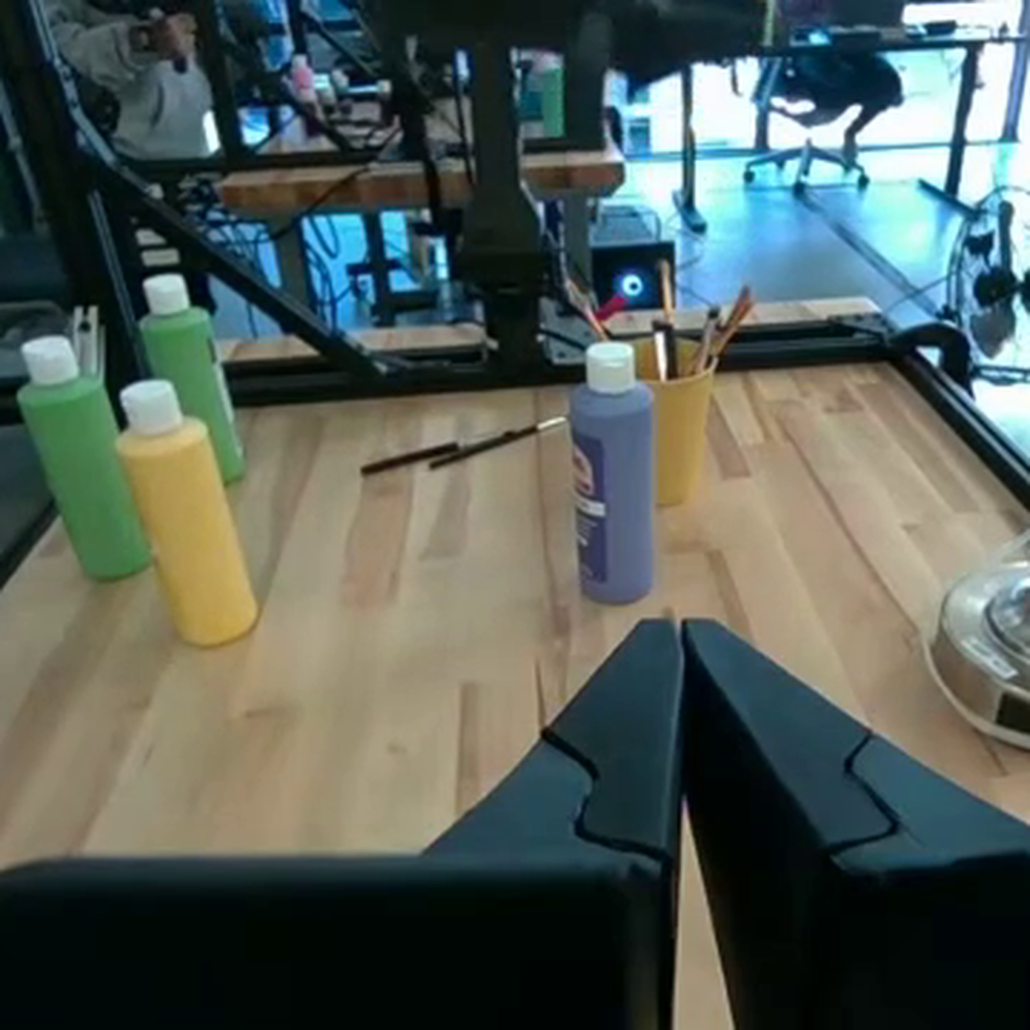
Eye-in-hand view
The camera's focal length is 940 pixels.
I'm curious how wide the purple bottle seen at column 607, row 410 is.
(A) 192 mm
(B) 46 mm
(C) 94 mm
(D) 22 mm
B
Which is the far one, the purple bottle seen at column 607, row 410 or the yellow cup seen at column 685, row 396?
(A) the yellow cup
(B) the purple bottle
A
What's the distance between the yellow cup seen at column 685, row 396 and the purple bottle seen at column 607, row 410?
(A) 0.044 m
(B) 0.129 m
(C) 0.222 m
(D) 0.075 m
B
